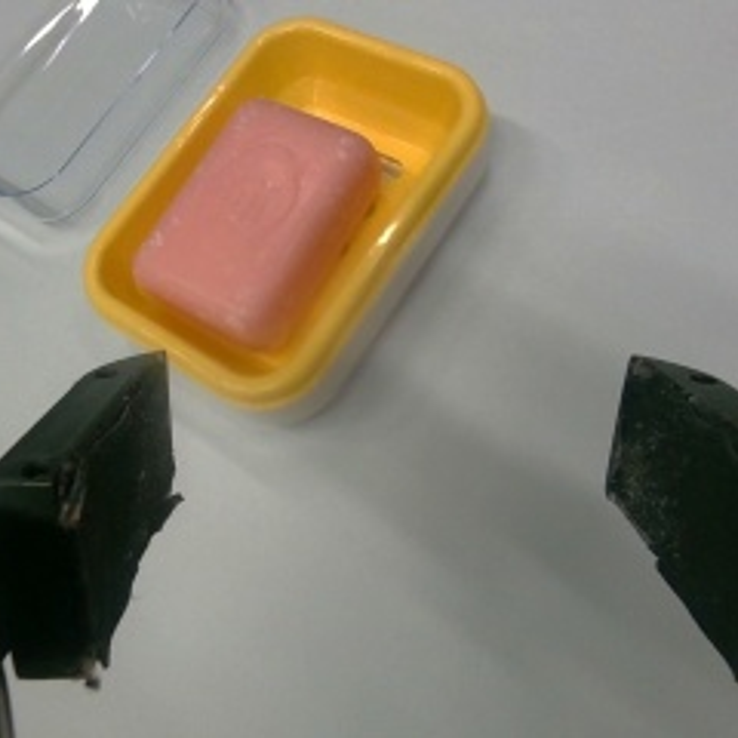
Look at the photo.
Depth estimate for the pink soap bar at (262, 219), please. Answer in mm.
It's roughly 205 millimeters from the lens.
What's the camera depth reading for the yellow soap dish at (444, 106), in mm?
220 millimeters.
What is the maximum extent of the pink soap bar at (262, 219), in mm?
Around 81 millimeters, longest side.
